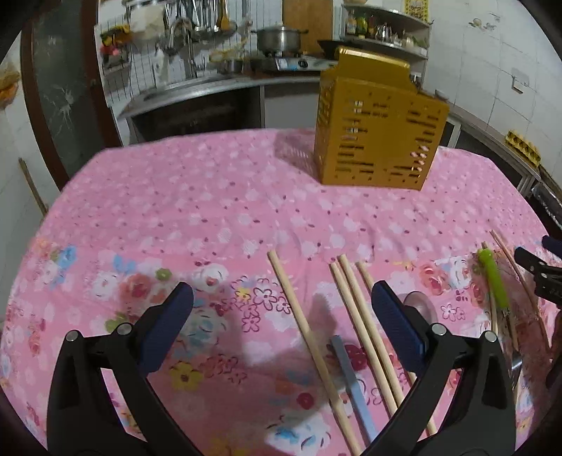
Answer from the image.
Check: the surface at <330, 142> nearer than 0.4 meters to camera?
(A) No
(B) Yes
(B)
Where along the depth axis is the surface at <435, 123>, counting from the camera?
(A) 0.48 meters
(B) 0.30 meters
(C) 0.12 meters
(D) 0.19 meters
(D)
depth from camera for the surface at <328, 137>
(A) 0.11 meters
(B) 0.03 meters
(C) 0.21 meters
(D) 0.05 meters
(C)
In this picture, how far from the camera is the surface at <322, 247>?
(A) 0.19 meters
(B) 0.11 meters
(A)
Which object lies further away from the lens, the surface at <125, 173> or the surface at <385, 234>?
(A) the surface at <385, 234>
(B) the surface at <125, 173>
(B)
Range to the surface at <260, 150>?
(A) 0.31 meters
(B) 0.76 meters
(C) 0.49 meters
(A)
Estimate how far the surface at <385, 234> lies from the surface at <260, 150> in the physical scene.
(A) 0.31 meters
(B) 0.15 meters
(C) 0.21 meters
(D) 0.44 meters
(C)
